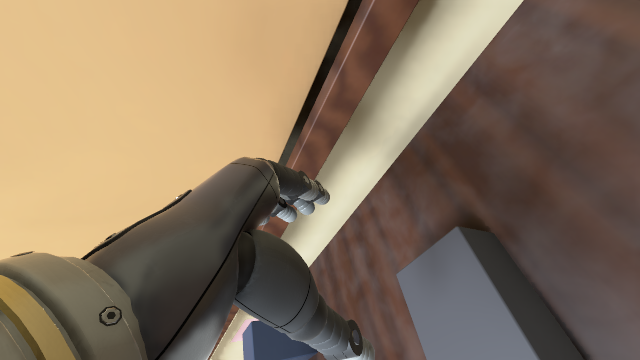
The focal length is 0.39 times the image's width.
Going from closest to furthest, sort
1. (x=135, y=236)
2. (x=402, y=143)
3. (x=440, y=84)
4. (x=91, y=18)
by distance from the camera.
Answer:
(x=135, y=236)
(x=91, y=18)
(x=440, y=84)
(x=402, y=143)

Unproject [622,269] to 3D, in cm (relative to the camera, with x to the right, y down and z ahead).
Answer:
(19.8, 5.9, 17.1)

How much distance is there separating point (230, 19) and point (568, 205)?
303mm

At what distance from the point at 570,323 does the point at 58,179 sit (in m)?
0.48

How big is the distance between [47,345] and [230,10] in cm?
23.5

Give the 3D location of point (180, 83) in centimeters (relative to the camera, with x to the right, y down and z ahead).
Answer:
(-12.9, -8.9, 24.2)

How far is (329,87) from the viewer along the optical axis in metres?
0.26

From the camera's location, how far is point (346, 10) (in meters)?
0.26

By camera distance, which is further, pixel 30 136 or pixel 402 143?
pixel 402 143

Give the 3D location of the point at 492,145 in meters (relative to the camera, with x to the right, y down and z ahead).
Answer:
(0.167, -0.033, 0.253)

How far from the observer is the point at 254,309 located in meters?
0.10

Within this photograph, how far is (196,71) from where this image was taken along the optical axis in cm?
23.7

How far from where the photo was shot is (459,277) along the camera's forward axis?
21.1cm

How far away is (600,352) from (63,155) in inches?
18.77

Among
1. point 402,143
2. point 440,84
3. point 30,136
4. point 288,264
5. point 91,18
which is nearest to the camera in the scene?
point 288,264

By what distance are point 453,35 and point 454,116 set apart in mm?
100

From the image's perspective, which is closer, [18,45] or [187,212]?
[187,212]

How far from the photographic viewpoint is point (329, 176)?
437mm

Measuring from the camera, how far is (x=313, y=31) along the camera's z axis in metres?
0.24

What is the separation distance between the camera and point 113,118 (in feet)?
0.82

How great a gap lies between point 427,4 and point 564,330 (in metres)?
0.31

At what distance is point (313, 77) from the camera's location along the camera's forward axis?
0.885ft

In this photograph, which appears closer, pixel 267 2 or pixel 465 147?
pixel 267 2
